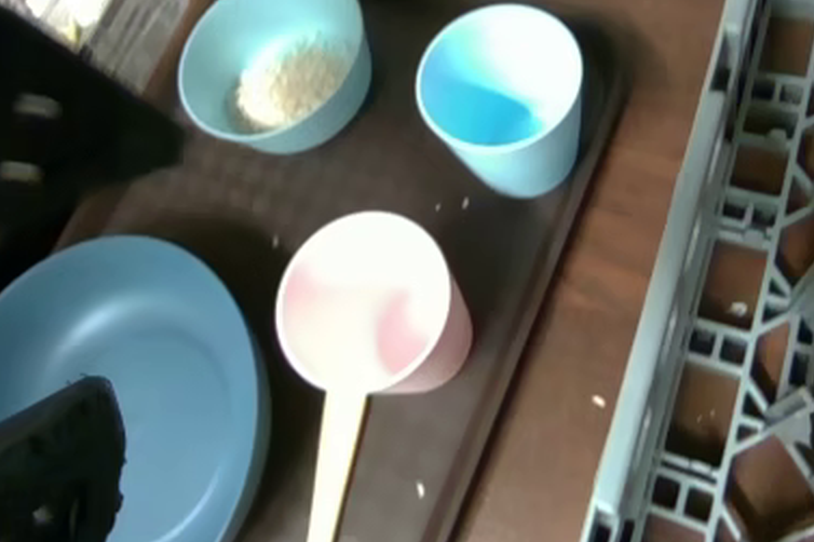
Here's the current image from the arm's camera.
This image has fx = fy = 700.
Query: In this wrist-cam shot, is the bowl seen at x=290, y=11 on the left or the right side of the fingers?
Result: left
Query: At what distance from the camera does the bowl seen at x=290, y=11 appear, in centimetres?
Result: 45.0
